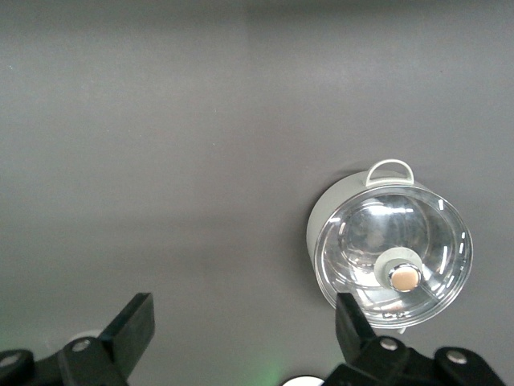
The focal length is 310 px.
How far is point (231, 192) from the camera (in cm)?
60.7
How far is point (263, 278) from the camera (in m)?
0.64
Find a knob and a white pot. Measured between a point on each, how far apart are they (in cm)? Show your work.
Knob: at (403, 277), depth: about 42.5 cm
White pot: at (321, 217), depth: about 51.1 cm
Gap across the image: about 12.3 cm
Depth gap = 51.1 - 42.5 = 8.6 cm
Straight-line distance = sqrt(gap across the image^2 + depth gap^2) = sqrt(12.3^2 + 8.6^2) = 15.0 cm
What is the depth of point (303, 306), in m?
0.65
